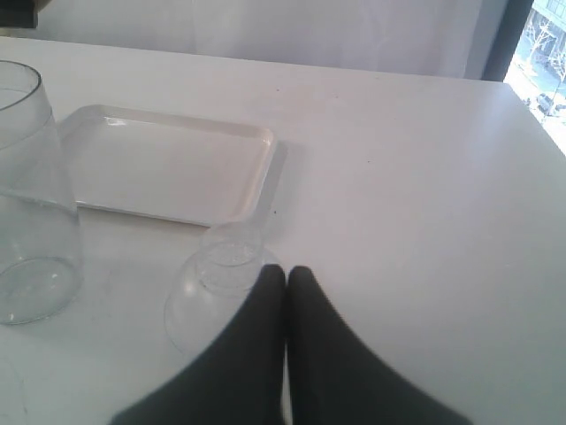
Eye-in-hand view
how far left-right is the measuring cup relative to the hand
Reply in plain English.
Something like 151 millimetres left.
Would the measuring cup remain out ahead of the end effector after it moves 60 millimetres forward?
Yes.
